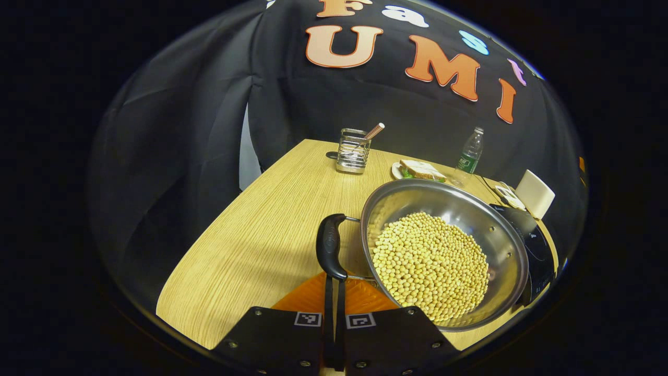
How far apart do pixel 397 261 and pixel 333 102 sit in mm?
665

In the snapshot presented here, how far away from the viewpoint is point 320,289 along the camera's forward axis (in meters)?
0.103

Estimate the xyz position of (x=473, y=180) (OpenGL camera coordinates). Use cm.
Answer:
(56.7, 4.9, -50.8)

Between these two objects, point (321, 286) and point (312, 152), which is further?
point (312, 152)

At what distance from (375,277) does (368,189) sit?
0.838 feet

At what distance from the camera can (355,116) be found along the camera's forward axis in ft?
2.043

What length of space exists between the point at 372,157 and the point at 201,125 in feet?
2.120

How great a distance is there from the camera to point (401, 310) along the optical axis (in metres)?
0.066

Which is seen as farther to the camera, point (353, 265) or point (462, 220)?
point (462, 220)

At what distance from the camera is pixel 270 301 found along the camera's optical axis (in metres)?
0.138

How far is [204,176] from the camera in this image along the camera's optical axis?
51.5 cm

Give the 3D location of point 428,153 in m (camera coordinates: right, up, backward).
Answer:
(0.423, 0.194, -0.654)

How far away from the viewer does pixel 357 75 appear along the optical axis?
50.3cm

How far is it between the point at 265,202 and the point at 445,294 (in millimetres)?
325

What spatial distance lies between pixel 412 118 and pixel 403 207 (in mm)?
515

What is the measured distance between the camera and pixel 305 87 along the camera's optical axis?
57.2 centimetres

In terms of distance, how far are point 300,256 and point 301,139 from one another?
0.663 m

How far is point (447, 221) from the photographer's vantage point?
0.274 metres

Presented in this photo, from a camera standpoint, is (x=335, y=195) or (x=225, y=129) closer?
(x=335, y=195)

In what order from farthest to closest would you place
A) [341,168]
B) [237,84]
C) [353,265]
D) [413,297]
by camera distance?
[237,84] → [341,168] → [353,265] → [413,297]

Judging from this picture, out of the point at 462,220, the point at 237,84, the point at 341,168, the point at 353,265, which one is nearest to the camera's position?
the point at 353,265

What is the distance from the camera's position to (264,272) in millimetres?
168

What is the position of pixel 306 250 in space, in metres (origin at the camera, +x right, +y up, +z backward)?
(-0.038, -0.091, -0.209)
